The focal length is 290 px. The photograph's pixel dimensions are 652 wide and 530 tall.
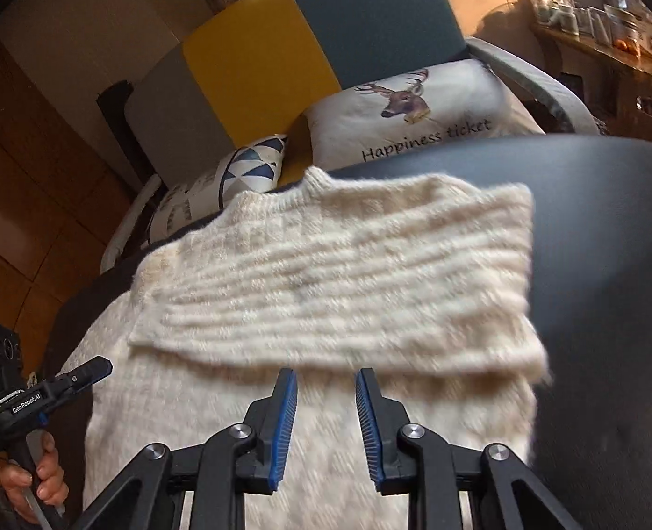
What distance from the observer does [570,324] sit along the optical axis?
0.441 ft

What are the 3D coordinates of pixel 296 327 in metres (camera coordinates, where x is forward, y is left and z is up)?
(0.203, 0.021, -0.044)

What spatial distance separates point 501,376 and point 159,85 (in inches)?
42.67

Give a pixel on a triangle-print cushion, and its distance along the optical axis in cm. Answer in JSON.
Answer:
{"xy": [248, 169], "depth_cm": 68.2}

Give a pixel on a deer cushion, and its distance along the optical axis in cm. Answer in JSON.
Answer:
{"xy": [426, 109], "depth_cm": 49.9}

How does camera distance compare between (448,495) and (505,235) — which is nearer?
(448,495)

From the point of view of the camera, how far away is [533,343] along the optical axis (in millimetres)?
120

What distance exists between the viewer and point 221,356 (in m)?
0.214

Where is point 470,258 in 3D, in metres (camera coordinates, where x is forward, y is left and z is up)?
(0.167, -0.091, 0.006)

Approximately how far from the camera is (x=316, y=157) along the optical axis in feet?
2.034

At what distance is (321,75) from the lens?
66.1 centimetres

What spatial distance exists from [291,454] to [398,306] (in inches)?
4.59

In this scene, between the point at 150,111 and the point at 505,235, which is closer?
the point at 505,235

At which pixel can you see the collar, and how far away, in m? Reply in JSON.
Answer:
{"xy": [318, 179], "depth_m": 0.287}

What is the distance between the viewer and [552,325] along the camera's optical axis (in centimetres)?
14.0

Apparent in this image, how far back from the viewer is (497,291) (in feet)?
0.478

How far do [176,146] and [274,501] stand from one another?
1039mm

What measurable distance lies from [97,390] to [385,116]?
2.278ft

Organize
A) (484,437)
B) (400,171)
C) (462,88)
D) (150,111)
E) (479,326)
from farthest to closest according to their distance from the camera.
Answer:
(150,111)
(462,88)
(400,171)
(479,326)
(484,437)

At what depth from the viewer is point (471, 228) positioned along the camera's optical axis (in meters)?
0.179
